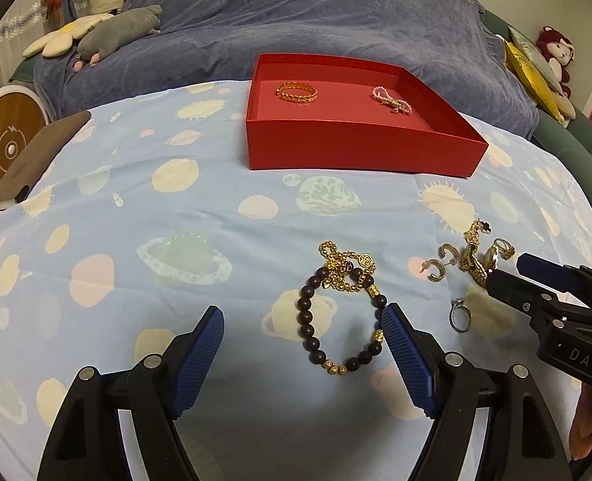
Q1. Range to the light blue planet-print cloth at (179, 214) (cm)?
A1. 18.0 cm

Q2. Distance from camera to the spot at pixel (164, 139) minus distance to the red box at (360, 144): what is it (cm)?
A2. 4.1 cm

Q3. What's the camera depth reading for the spot at pixel (402, 83) (cm)?
A3. 33.8 cm

Q4. Give me the depth of the gold watch at (472, 262). In cm, please.
A4. 16.6 cm

Q5. distance camera the spot at pixel (236, 70)
In cm, please.
A5. 64.9 cm

Q6. distance from camera to the spot at pixel (150, 134) (cm)?
A6. 24.6 cm

